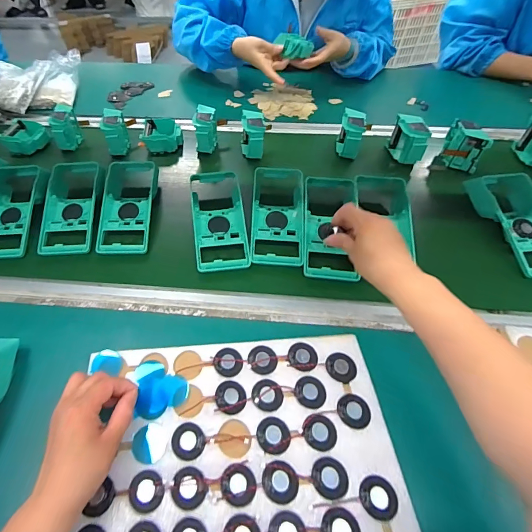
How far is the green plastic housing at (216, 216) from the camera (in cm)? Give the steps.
Edges: (214, 172), (224, 271)
Physical span: about 16.0 cm
Span in pixels = sqrt((224 - 214)^2 + (271 - 172)^2) = 100 px
Focal length: about 360 px
Distance = focal length * physical span / span in pixels = 360 * 16.0 / 100 = 57.6 cm
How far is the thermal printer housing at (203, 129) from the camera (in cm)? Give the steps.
Edges: (204, 105), (206, 155)
Physical span: about 10.1 cm
Span in pixels = sqrt((206 - 204)^2 + (155 - 105)^2) = 50 px
Distance = focal length * physical span / span in pixels = 360 * 10.1 / 50 = 72.7 cm
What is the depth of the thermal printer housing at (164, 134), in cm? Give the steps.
Edges: (141, 137), (183, 137)
Physical span: about 8.8 cm
Span in pixels = 183 - 141 = 42 px
Distance = focal length * physical span / span in pixels = 360 * 8.8 / 42 = 75.4 cm
